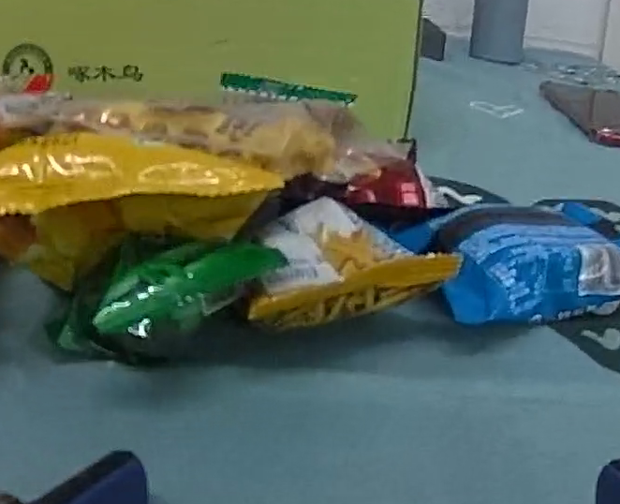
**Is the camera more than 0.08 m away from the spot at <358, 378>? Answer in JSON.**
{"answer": true}

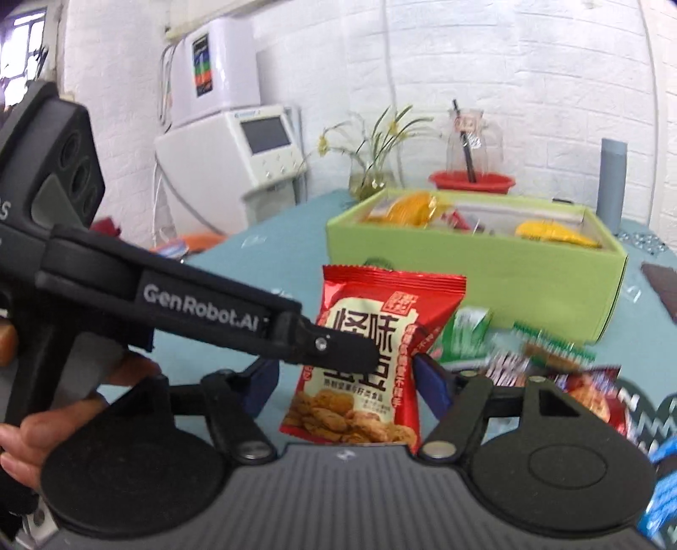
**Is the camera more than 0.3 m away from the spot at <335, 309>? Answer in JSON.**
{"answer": false}

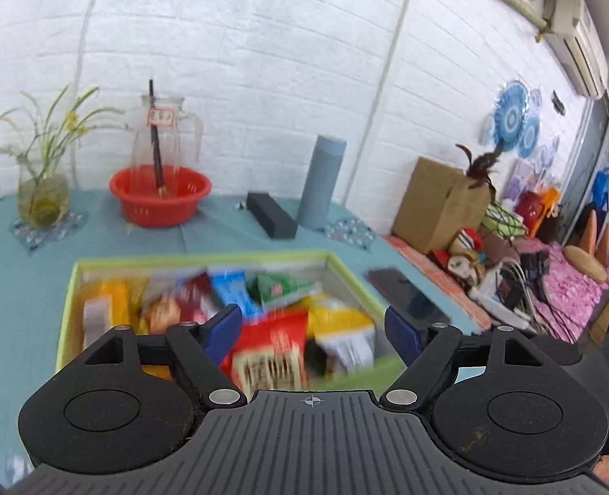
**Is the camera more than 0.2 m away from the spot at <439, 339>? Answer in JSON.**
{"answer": false}

